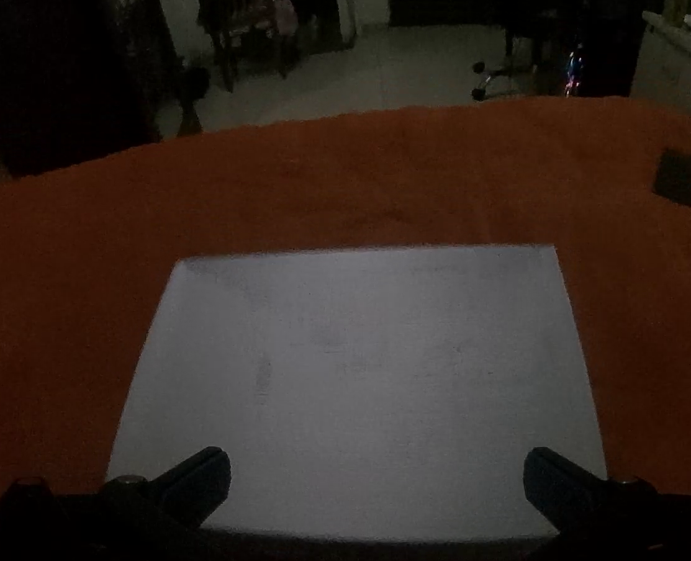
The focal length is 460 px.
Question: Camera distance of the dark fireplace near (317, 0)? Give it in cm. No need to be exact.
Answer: 252 cm.

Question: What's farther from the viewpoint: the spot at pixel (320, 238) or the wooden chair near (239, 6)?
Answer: The wooden chair near (239, 6).

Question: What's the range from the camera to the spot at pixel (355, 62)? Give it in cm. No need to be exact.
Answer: 245 cm.

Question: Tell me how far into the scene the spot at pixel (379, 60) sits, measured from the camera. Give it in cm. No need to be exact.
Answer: 242 cm.

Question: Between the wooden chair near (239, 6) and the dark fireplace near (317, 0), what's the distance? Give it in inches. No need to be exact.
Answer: 19 in.

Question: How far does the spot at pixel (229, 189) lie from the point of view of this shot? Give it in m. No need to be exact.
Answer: 0.67 m.

